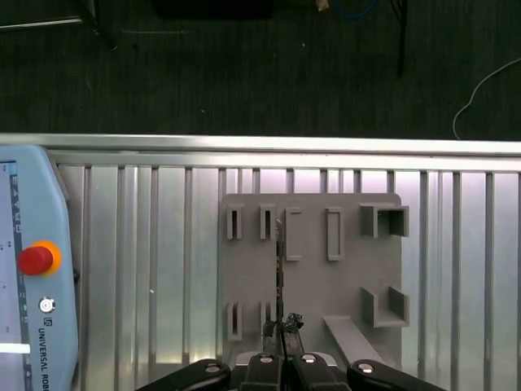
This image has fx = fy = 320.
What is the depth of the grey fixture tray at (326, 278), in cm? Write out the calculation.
Real span ≈ 20.6 cm
Edge pixels: (221, 279), (400, 279)
Apparent span = 400 - 221 = 179 px
Depth = focal length · real span / apparent span = 320 · 20.6 / 179 = 36.8 cm
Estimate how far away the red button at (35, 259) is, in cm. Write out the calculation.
Real span ≈ 2.8 cm
Edge pixels: (35, 247), (35, 274)
Apparent span = 274 - 247 = 27 px
Depth = focal length · real span / apparent span = 320 · 2.8 / 27 = 33.2 cm
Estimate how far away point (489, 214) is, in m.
0.38
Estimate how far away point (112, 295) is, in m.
0.37
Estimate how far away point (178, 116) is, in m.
1.17
